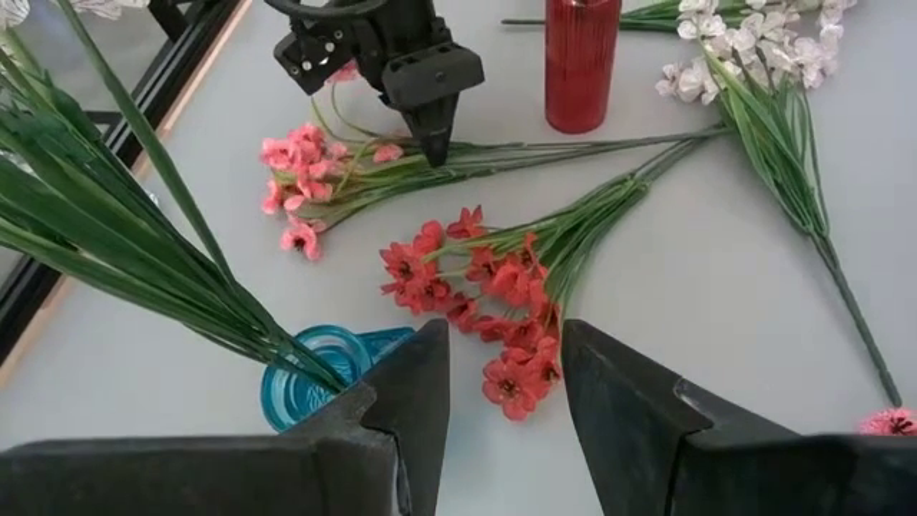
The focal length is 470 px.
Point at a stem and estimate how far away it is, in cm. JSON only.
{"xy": [823, 242], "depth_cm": 30.8}
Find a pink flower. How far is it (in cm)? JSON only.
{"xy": [893, 422], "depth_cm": 25.0}
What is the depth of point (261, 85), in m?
0.48
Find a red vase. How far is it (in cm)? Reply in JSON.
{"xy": [583, 101], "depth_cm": 35.9}
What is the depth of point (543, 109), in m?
0.40
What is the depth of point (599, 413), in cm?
8.3
